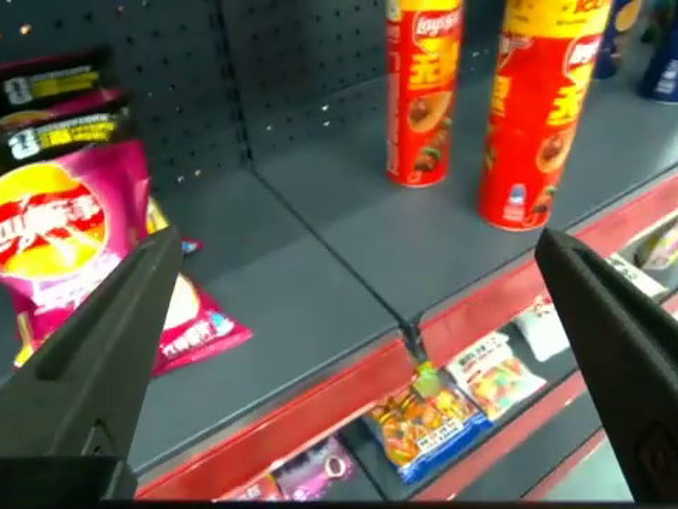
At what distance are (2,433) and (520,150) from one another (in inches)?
15.26

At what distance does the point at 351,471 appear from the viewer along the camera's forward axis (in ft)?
2.183

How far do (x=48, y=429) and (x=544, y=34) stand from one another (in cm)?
36.3

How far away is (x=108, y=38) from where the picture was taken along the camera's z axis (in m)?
0.416

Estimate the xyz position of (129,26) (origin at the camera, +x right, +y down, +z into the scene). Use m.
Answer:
(-0.193, -0.210, 0.420)

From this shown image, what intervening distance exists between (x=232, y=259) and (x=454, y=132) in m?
0.324

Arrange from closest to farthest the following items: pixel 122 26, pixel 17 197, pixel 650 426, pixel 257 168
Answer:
1. pixel 650 426
2. pixel 17 197
3. pixel 122 26
4. pixel 257 168

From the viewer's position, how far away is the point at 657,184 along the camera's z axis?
18.06 inches

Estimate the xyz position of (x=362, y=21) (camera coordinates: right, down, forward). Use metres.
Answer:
(0.027, -0.274, 0.547)

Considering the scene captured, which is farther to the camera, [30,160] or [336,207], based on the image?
[336,207]

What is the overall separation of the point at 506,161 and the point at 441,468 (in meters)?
0.478

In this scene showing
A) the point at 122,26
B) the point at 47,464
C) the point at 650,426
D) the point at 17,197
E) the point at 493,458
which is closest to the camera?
the point at 47,464

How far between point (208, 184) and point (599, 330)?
1.574 ft

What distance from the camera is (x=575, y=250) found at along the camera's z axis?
0.381 ft

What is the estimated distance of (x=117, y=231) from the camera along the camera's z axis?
0.317 meters

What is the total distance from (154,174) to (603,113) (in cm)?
54.2

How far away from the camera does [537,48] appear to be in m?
0.330

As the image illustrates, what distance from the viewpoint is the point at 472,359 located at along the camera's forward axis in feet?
2.559

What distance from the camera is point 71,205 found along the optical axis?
0.305 m

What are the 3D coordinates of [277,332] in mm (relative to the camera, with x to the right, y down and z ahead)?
(-48, 61, 360)

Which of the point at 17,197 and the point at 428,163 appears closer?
the point at 17,197

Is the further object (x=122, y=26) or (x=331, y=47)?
(x=331, y=47)

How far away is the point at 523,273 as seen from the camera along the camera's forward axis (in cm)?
40.2
